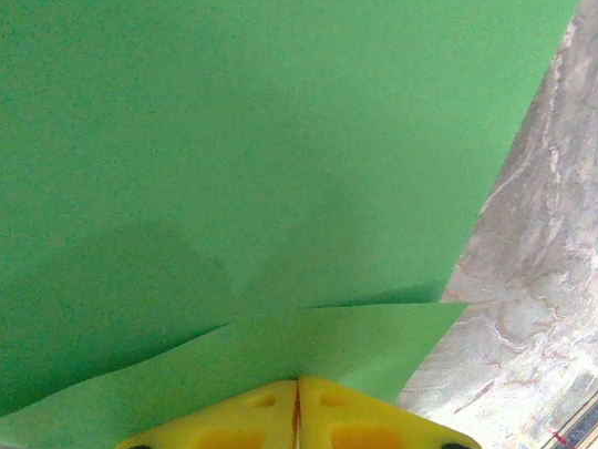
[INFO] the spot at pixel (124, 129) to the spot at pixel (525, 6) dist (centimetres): 7.4
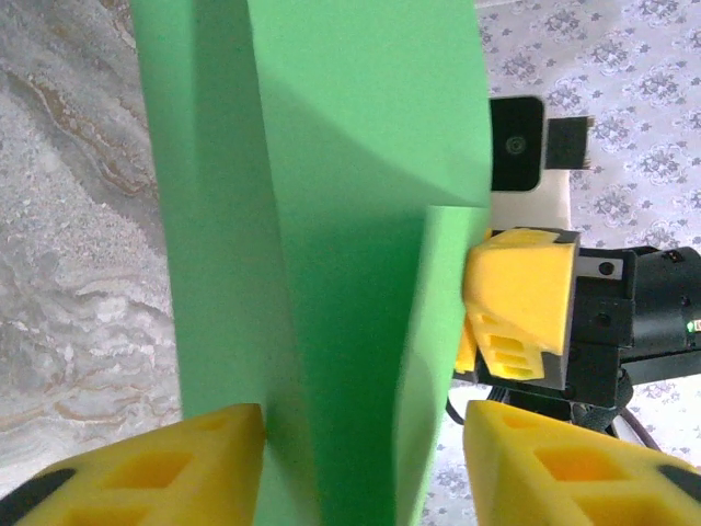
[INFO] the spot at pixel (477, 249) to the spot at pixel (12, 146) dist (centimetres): 23.1
